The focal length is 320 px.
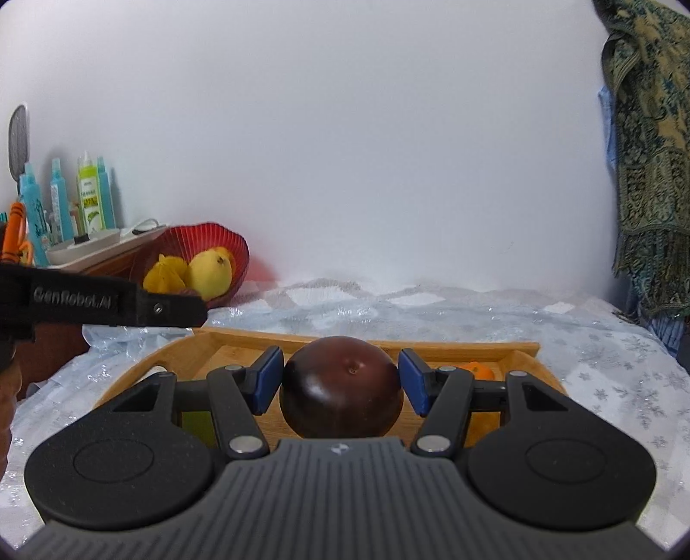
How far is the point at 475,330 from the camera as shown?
1.218 feet

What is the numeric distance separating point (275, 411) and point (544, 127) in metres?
0.604

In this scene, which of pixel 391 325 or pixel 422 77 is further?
pixel 422 77

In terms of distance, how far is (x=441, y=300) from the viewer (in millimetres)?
493

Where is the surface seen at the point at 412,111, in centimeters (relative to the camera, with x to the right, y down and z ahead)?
(12.4, -28.3, 50.1)

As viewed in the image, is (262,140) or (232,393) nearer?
(232,393)

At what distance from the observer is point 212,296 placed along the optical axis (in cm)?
46.4

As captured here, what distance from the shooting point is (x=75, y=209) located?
1.725ft

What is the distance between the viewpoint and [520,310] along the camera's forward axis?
1.342 feet

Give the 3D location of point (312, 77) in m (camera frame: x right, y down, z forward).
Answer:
(-0.054, -0.360, 0.511)

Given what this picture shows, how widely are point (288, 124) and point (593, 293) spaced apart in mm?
704

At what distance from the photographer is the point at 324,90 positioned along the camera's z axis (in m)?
0.516

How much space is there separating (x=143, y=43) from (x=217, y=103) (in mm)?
328

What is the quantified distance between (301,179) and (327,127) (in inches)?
4.31

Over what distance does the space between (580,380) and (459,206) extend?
37.4 cm

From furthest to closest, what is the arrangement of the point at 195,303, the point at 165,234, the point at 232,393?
the point at 165,234 > the point at 195,303 > the point at 232,393

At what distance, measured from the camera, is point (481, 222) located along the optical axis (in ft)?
1.774

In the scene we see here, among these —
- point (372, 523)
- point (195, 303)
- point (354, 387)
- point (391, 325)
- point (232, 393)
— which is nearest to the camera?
point (372, 523)

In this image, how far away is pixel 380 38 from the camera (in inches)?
18.20

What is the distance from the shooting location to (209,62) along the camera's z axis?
528 millimetres

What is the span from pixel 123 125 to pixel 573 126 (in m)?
1.000

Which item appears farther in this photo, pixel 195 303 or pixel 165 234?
pixel 165 234

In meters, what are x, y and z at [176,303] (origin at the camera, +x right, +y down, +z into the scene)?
(-0.084, 0.015, 0.149)
